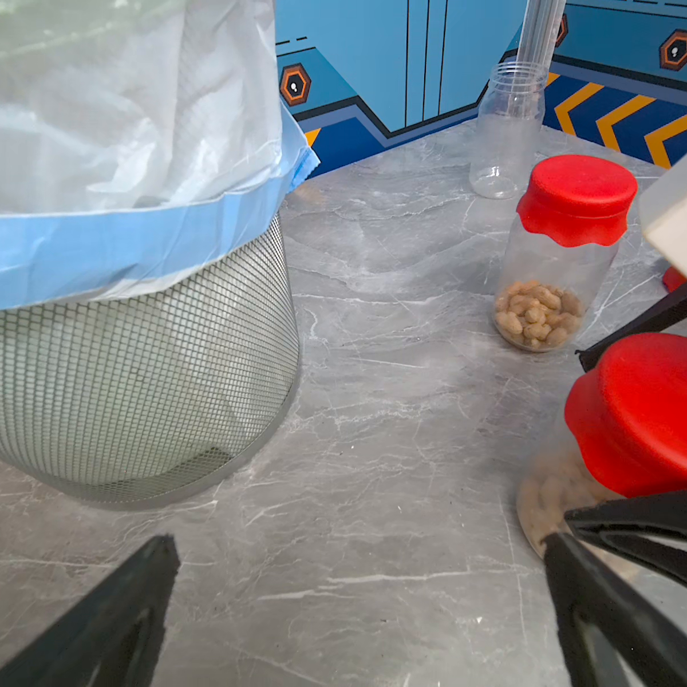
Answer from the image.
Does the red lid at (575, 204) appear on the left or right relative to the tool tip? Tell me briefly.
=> From the hand's current position, the red lid at (575, 204) is to the right.
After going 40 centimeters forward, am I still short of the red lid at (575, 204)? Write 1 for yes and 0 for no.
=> 0
